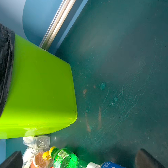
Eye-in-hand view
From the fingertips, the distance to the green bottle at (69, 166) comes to 23.9 cm.
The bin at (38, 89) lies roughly 24.9 cm from the fingertips.
